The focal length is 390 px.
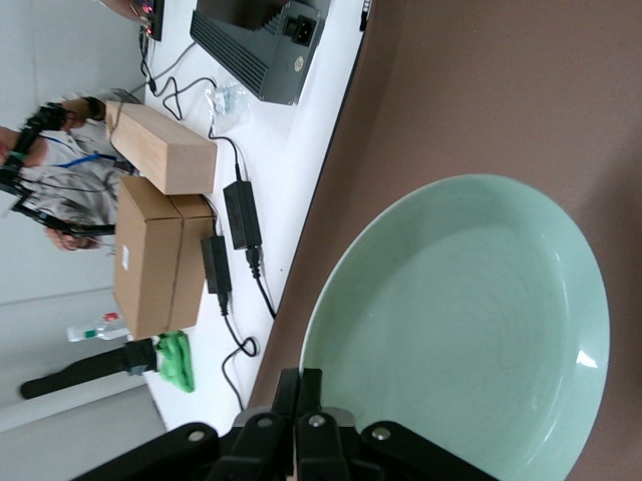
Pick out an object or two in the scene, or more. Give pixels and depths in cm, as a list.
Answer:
- green plate (471, 332): 19.7 cm

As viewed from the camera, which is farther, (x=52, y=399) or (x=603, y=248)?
(x=52, y=399)

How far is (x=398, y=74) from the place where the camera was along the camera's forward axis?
0.391 meters

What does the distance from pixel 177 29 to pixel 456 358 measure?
84.8 cm

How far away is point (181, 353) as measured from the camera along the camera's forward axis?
0.897 meters

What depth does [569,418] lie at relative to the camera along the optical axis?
19.2 centimetres

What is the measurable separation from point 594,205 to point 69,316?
2.418 meters

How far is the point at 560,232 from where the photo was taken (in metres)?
0.182

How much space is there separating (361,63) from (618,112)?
0.254 meters

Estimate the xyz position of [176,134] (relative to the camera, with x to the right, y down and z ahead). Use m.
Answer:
(-0.272, -0.203, 0.711)

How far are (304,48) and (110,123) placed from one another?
62.1 centimetres

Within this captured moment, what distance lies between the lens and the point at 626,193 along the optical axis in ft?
0.859

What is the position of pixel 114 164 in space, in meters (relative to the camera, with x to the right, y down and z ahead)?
(-0.772, -0.296, 1.425)

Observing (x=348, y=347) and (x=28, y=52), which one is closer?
(x=348, y=347)

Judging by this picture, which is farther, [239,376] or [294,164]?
[239,376]

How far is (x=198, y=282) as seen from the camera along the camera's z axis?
0.788m

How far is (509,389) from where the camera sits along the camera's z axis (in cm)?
20.2

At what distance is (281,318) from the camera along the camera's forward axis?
23.43 inches
